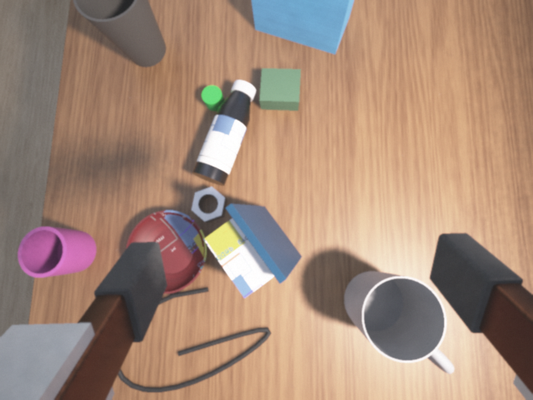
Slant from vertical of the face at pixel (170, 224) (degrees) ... 55 degrees
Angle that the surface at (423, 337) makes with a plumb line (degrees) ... 0 degrees
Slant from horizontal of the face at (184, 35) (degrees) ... 0 degrees
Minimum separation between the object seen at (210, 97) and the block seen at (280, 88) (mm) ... 51 mm
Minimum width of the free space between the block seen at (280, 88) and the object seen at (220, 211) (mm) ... 125 mm
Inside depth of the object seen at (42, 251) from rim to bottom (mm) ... 54 mm
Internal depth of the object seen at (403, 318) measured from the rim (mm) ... 94 mm
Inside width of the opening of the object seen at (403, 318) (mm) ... 72 mm
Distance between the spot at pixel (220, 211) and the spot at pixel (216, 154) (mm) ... 69 mm
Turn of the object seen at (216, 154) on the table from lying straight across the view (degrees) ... 70 degrees
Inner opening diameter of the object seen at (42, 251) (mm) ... 49 mm
